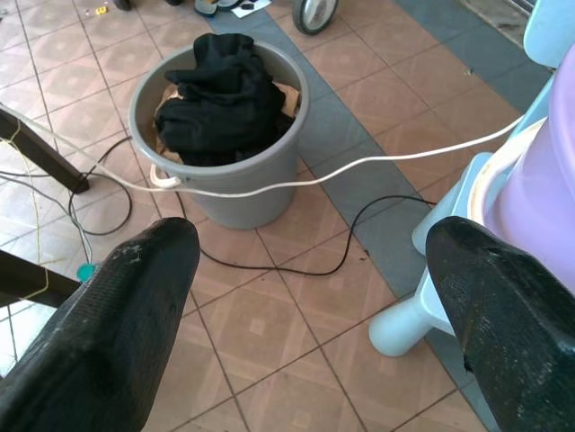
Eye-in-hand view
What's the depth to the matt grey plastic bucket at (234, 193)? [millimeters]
672 mm

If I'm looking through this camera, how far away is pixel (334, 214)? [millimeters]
887 mm

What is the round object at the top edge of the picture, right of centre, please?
A wheel

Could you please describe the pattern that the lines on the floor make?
A grid of square tiles

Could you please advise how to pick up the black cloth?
Pinch a raised fold of the fabric and lift it slowly straight up.

